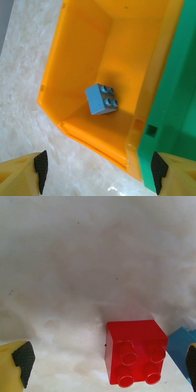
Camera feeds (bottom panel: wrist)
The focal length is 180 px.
Q: How far sideways must you move the gripper to be aligned with the small red lego near 135,354? No need to be exact. Say it as you would aloud.
A: right: fourteen millimetres
